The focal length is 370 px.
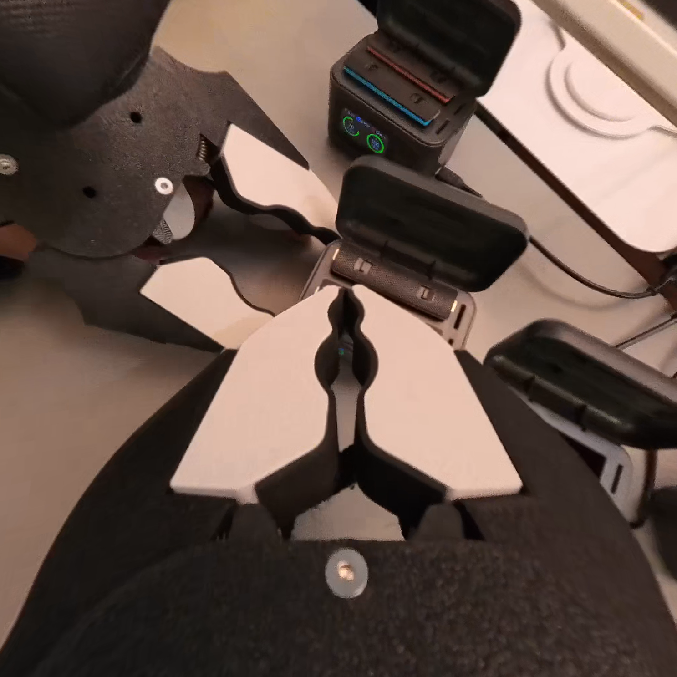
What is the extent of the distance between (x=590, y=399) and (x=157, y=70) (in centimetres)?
21.2

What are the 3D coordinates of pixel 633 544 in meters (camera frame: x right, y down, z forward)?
(0.045, 0.031, 0.057)

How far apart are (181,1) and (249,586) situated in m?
0.360

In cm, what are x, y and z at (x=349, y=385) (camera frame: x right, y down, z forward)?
(0.7, 2.5, 20.4)

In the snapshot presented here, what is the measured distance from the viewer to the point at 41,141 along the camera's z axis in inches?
4.36

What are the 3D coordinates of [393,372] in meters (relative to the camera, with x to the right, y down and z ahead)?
(0.014, 0.008, 0.089)

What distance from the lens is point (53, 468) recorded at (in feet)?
0.615

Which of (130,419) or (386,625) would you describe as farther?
(130,419)

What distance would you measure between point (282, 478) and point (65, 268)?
0.109 meters

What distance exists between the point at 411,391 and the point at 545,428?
1.09 inches

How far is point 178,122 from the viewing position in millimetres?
130

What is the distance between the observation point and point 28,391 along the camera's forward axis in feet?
0.637

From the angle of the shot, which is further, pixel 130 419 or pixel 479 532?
pixel 130 419

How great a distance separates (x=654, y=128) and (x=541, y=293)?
163 mm

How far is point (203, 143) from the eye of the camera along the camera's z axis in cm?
14.3

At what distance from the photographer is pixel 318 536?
18.7cm

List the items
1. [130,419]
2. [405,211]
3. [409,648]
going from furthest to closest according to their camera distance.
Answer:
[130,419]
[405,211]
[409,648]

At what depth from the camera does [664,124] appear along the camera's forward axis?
0.245 m

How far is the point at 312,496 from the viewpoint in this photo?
76mm

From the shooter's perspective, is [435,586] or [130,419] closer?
[435,586]

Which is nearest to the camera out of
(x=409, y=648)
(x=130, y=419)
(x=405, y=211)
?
(x=409, y=648)

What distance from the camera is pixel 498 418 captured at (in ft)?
0.254
